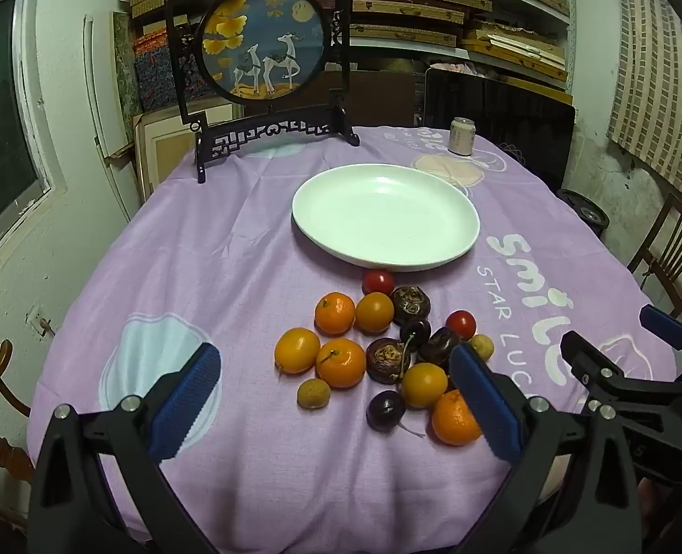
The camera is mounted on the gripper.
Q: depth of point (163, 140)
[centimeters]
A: 111.2 cm.
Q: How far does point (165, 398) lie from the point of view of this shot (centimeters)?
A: 6.9 cm.
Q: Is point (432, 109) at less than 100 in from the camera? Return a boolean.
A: True
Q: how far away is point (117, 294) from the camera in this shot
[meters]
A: 0.282 m.
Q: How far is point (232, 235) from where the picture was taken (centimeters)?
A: 36.8 cm.
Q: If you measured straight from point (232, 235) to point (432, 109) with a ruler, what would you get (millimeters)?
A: 1189 mm.
